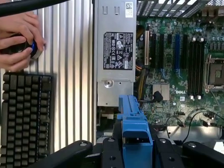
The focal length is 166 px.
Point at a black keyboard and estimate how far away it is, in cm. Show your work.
Position in the image: (26, 123)
Opposite edges: (1, 126), (49, 128)
Size in pixels = √((49 - 1)² + (128 - 126)²) = 48 px
Real size ≈ 12.2 cm
Depth = focal length · real size / size in pixels = 166 · 12.2 / 48 = 42.2 cm
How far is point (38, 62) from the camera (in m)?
0.449
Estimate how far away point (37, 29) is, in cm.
41.2
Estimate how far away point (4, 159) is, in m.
0.430
